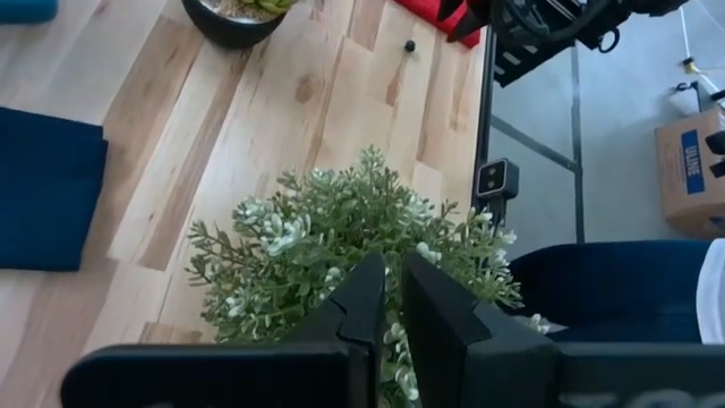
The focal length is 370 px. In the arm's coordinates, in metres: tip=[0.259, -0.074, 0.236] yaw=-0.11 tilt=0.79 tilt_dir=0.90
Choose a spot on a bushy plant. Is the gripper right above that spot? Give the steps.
Bushy plant: pixel (346, 214)
Where the gripper would land: (309, 290)
Gap right in the picture ≈ 0.017 m
Gap up in the picture ≈ 0.038 m
Picture right, in the arm's axes = (cos(yaw), sin(yaw)) = (cos(-0.11), sin(-0.11)) = (0.994, -0.110)
Picture up, in the arm's axes = (-sin(yaw), cos(yaw)) = (0.110, 0.994)
Move = gap right × picture right + gap up × picture up = 0.017 × (0.994, -0.110) + 0.038 × (0.110, 0.994) = (0.021, 0.036) m
Goal = tip + move = (0.259, -0.074) + (0.021, 0.036) = (0.280, -0.038) m
Distance to move = √(0.021² + 0.036²) = 0.042 m
Lined up (within 0.02 m)? 0.042 ≥ 0.02, so no
